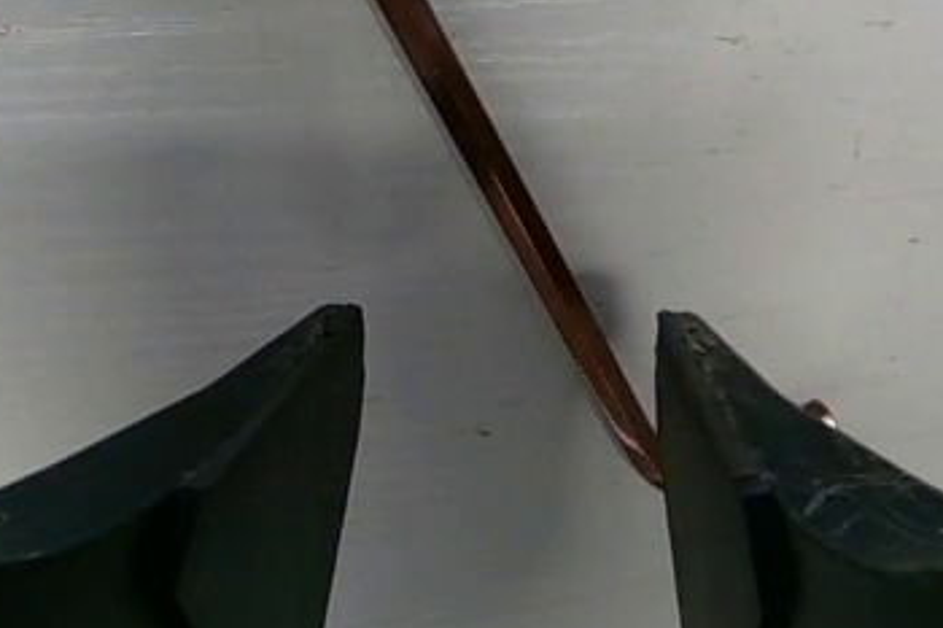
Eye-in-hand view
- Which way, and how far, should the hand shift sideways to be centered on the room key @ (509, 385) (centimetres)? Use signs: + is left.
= No room key visible.
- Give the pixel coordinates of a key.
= (456, 98)
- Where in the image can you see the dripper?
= Not found.
